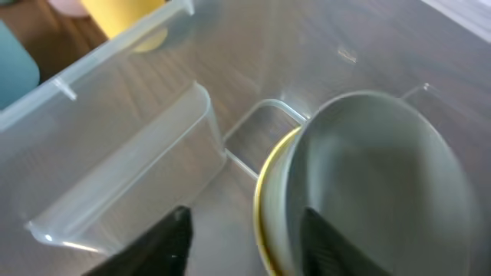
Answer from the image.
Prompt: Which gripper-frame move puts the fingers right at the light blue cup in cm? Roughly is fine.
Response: 17 to the left, then 4 up, then 12 forward

